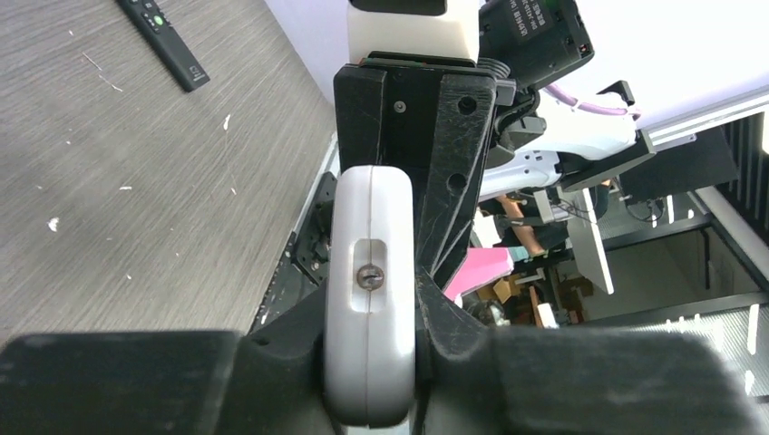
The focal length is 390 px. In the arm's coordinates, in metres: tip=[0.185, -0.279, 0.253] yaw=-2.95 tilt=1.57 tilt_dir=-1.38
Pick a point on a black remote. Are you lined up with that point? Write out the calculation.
Black remote: at (150, 22)
Where the gripper would land if it went straight down: (47, 374)
Gap right in the image ≈ -0.078 m, after correcting for the viewing angle (in raw pixels, the point is right of the landing spot)
Gap up in the image ≈ 0.322 m
Image right, in the arm's axes = (cos(yaw), sin(yaw)) = (cos(-2.95), sin(-2.95)) = (-0.982, -0.190)
Image up, in the arm's axes = (-sin(yaw), cos(yaw)) = (0.190, -0.982)
Move = gap right × image right + gap up × image up = -0.078 × (-0.982, -0.190) + 0.322 × (0.190, -0.982) = (0.138, -0.301) m
Target = tip + move = (0.185, -0.279) + (0.138, -0.301) = (0.323, -0.580) m
Distance to move = √(0.138² + (-0.301)²) = 0.331 m
Lined up (within 0.02 m)? 0.331 ≥ 0.02, so no
